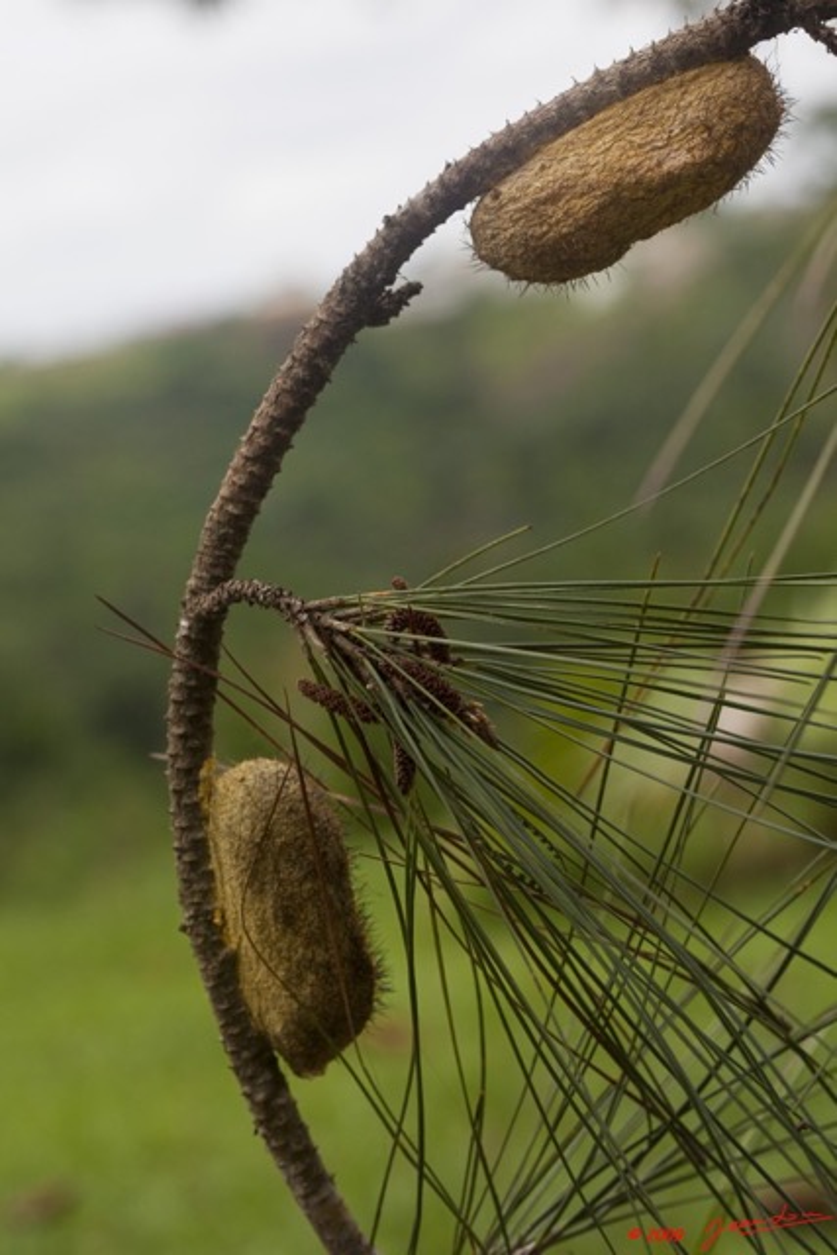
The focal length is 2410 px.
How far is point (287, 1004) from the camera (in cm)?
45.9
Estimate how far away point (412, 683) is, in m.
0.441
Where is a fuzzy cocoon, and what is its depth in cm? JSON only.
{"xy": [291, 912], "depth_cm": 45.8}
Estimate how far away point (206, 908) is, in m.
0.469
